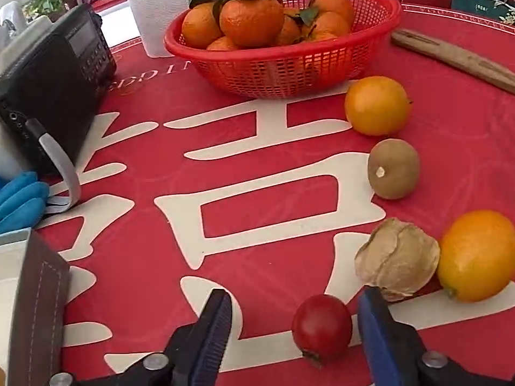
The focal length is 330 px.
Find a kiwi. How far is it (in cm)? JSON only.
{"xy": [394, 168], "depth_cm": 14.1}
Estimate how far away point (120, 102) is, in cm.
24.7
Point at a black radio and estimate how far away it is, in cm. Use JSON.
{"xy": [53, 89], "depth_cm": 17.3}
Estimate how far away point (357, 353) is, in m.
0.116
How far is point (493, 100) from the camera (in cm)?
19.7
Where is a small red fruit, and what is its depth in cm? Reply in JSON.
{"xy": [322, 329], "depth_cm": 10.6}
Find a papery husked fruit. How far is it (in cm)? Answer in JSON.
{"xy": [398, 259], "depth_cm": 11.4}
